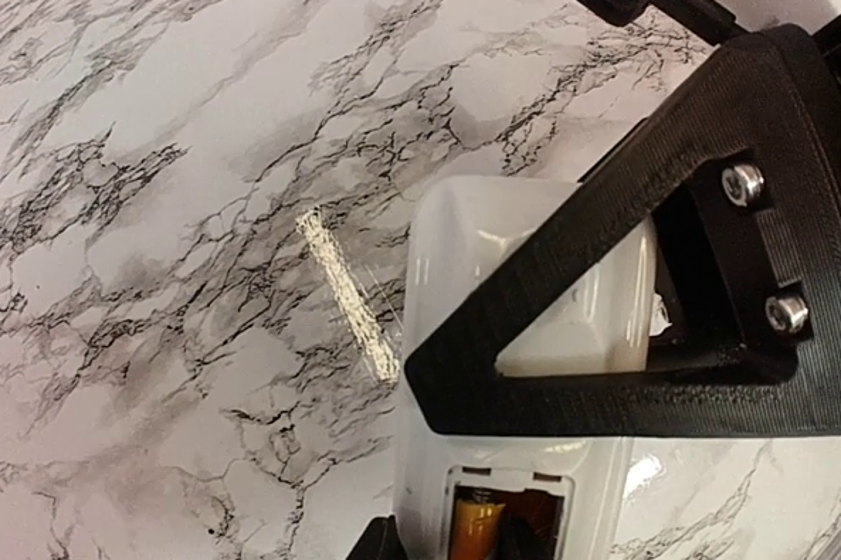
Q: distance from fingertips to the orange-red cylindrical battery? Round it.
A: 1 centimetre.
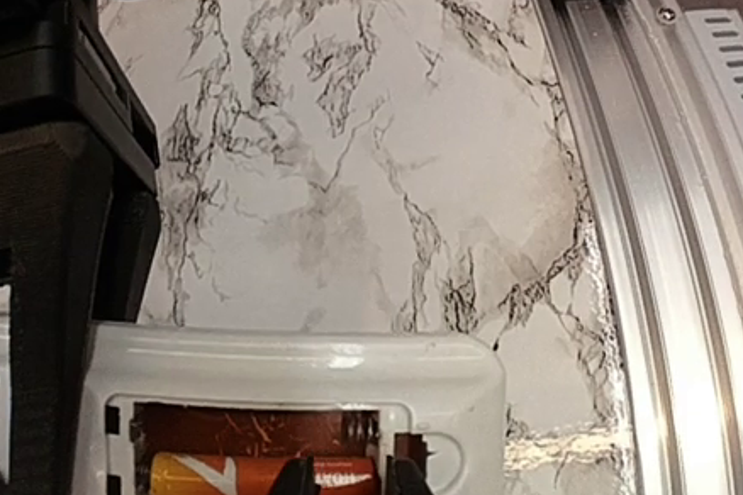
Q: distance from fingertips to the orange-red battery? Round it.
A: 3 centimetres.
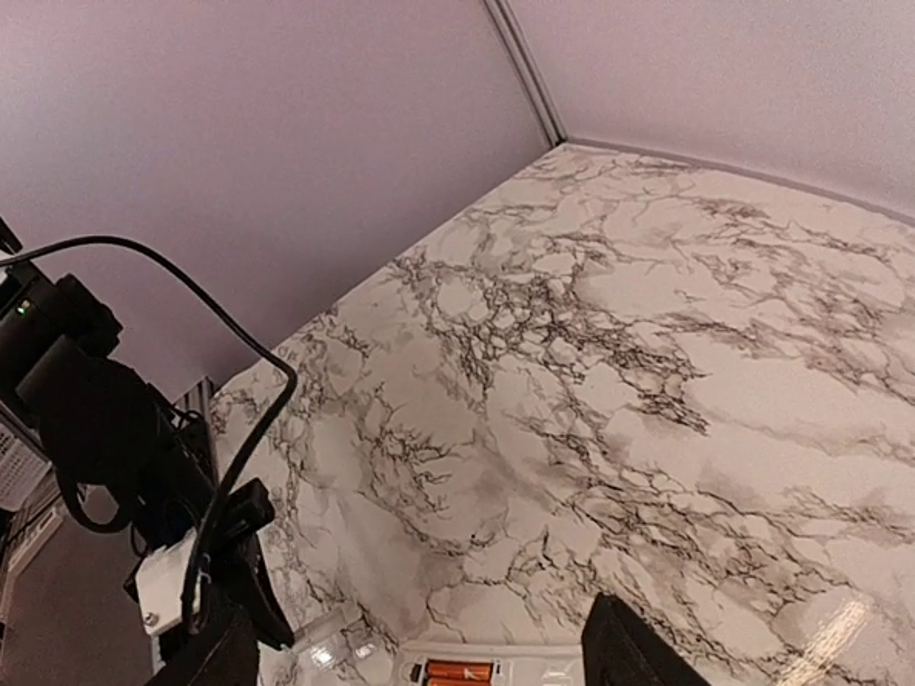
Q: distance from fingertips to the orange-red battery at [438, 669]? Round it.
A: 24 centimetres.
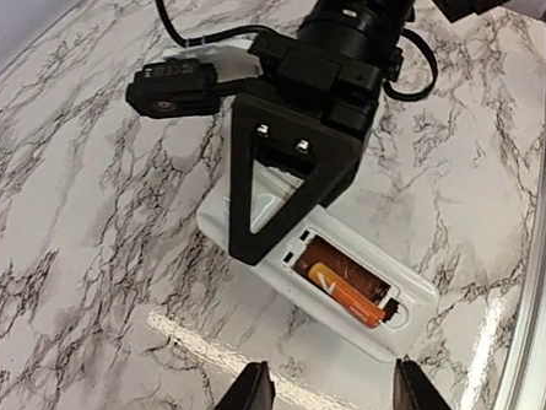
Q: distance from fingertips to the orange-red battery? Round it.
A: 10 centimetres.
